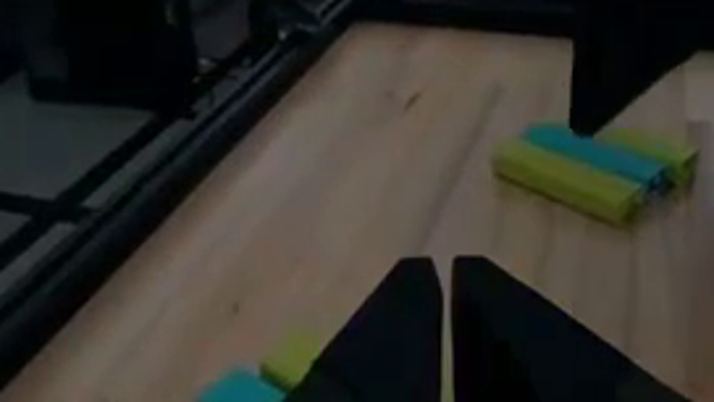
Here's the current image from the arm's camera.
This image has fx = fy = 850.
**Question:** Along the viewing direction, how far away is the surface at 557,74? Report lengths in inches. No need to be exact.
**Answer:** It's 22 inches away.

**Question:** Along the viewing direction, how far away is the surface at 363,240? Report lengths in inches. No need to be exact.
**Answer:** It's 16 inches away.

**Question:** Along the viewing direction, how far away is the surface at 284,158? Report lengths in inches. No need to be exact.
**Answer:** It's 19 inches away.

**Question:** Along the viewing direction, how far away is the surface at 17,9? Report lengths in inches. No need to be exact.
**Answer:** It's 101 inches away.

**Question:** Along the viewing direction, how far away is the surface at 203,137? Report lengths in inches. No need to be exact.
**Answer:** It's 19 inches away.

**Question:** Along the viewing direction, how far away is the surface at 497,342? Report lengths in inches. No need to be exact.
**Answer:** It's 3 inches away.

